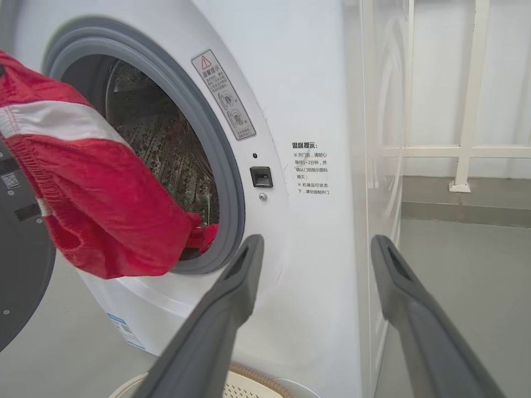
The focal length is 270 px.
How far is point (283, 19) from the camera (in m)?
0.18
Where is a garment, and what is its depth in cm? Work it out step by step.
Location: (123, 230)
Edge pixels: (41, 211), (117, 132)
Apparent span = √((117 - 41)² + (211 - 132)²) = 110 px
Real span ≈ 10.5 cm
Depth = focal length · real span / apparent span = 270 · 10.5 / 110 = 25.8 cm
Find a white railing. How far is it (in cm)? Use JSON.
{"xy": [465, 151], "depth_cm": 91.8}
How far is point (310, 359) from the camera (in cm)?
35.8
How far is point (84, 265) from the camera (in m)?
0.29
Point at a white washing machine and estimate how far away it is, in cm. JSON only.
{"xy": [280, 73], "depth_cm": 20.1}
